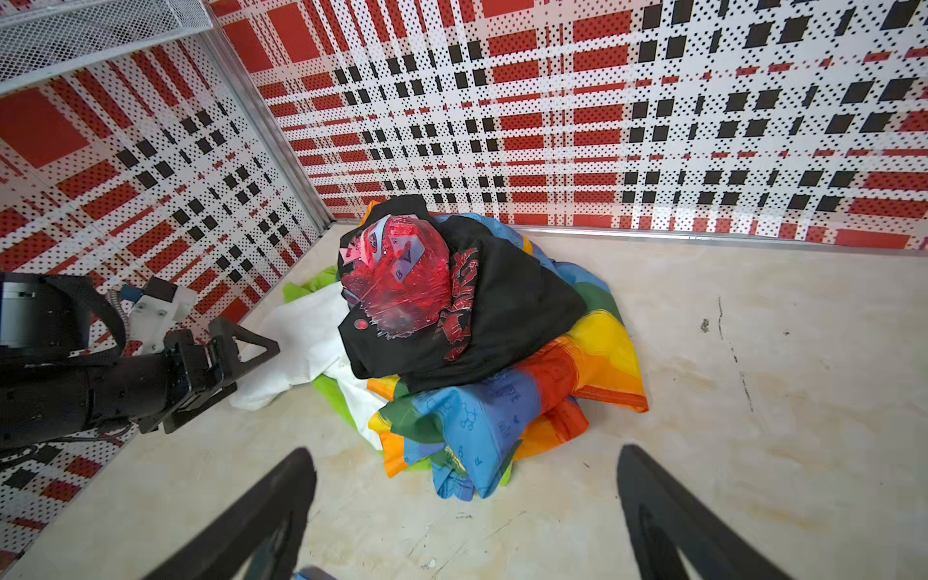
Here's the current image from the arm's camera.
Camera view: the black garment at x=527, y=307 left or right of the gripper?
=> right
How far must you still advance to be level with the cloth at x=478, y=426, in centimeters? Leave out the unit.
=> 13
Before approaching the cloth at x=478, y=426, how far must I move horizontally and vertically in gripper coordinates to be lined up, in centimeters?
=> right 1, down 13
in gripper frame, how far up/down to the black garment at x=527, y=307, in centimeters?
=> down 8
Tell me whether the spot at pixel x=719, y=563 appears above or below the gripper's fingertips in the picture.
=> Below.
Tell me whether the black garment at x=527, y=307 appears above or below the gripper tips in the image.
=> Above.
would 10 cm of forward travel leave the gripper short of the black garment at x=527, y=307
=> Yes.
